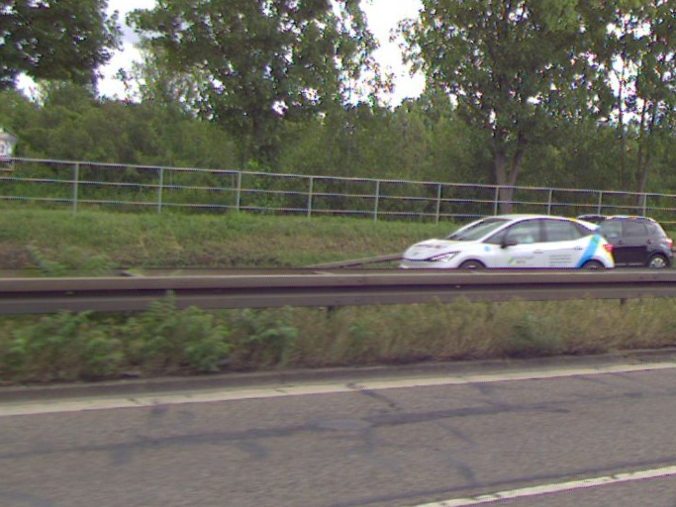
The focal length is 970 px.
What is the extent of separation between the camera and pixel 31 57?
31245mm

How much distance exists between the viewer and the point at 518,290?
35.2 feet

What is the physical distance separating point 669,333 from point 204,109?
69.0 feet

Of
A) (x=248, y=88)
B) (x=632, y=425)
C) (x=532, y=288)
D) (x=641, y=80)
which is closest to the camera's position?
(x=632, y=425)

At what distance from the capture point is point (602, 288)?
1128 cm

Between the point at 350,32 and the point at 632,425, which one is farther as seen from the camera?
the point at 350,32

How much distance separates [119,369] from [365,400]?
7.02 feet

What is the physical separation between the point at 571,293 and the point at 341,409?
4.12 meters

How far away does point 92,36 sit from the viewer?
2958cm

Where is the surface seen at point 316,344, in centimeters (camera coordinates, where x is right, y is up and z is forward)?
(-19, -83, 941)

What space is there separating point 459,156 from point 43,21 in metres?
17.1

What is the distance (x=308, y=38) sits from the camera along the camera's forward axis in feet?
99.2

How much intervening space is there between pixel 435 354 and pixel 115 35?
2304 centimetres

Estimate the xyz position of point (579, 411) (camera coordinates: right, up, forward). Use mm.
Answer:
(1900, -1185, 7506)

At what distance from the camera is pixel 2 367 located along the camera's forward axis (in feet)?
27.3

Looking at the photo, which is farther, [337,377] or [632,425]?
[337,377]

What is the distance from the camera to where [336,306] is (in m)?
10.00

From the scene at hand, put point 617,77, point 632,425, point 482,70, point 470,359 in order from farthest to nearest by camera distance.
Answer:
point 617,77, point 482,70, point 470,359, point 632,425

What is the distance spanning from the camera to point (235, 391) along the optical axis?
8.28 meters

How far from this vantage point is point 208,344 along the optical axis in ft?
29.2

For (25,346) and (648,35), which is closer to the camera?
(25,346)

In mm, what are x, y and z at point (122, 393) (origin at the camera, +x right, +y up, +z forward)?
(-1731, -1095, 8196)

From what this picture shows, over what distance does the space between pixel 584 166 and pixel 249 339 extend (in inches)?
1324
